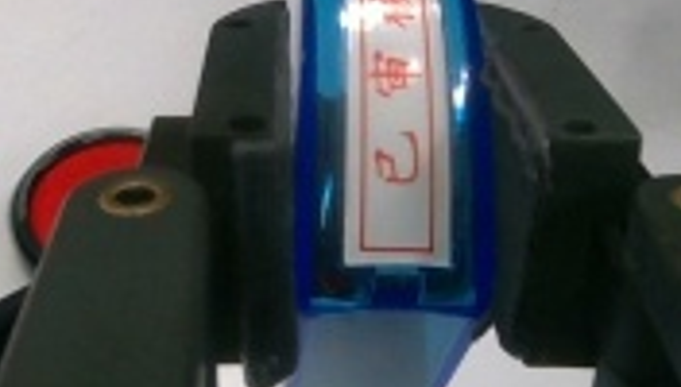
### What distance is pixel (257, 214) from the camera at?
Roughly 84 mm from the viewpoint.

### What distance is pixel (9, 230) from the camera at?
Roughly 281 mm from the viewpoint.

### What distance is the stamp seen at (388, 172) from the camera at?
Roughly 91 mm from the viewpoint.

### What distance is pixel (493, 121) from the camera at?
Roughly 96 mm from the viewpoint.

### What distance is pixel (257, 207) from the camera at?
Roughly 84 mm from the viewpoint.

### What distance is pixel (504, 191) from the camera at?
Roughly 92 mm from the viewpoint.

